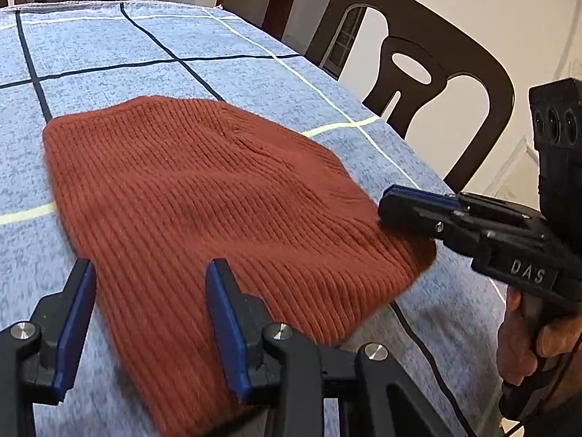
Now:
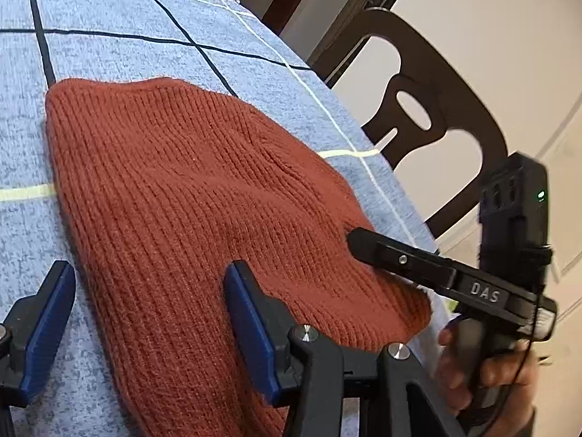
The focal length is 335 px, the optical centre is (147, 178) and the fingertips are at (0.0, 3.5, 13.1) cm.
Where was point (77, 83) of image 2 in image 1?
[65, 119]
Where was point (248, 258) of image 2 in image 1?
[216, 234]
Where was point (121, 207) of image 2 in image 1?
[103, 207]
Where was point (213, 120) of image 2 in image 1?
[187, 123]
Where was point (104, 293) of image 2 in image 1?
[100, 275]
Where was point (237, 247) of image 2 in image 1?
[203, 223]
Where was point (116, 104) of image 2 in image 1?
[100, 128]
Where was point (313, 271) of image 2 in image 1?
[288, 234]
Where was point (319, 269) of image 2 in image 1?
[294, 231]
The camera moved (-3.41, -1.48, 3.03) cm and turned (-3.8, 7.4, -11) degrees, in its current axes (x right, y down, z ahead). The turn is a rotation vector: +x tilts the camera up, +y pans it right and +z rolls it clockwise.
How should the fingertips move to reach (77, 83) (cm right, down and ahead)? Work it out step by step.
In image 1: (65, 119)
Lens distortion: small
Corrected for the turn = (65, 119) rotated by (3.8, -7.4, 11) degrees = (32, 73)
Disparity in x = 32 - 77 = -45 px
Pixels from centre = 32 - 147 = -115 px
Depth = (focal length * move right - pixels from centre * move ahead) / disparity = (335 * (-3.41) - (-115) * 3.03) / (-45) = (-1142.35 - (-348.45)) / (-45) = -793.9 / (-45) = 17.6 cm
Right of the camera ~ -3.8 cm
Down from the camera ~ -5.2 cm
Offset = (right, down, depth) - fingertips = (-3.8, -5.2, 17.6) - (0.0, 3.5, 13.1) = (-3.8, -8.7, 4.5) cm
Between the fingers? no
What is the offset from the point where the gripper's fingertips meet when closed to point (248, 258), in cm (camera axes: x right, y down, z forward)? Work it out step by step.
In image 1: (216, 234)
Lens distortion: small
Corrected for the turn = (216, 234) rotated by (3.8, -7.4, 11) degrees = (162, 218)
Disparity in x = 162 - 248 = -86 px
Pixels from centre = 162 - 147 = 15 px
Depth = (focal length * move right - pixels from centre * move ahead) / disparity = (335 * (-3.41) - 15 * 3.03) / (-86) = (-1142.35 - 45.45) / (-86) = -1187.8 / (-86) = 13.8 cm
Right of the camera ~ 4.4 cm
Down from the camera ~ 3.5 cm
Offset = (right, down, depth) - fingertips = (4.4, 3.5, 13.8) - (0.0, 3.5, 13.1) = (4.4, 0.0, 0.7) cm
Between the fingers? maybe
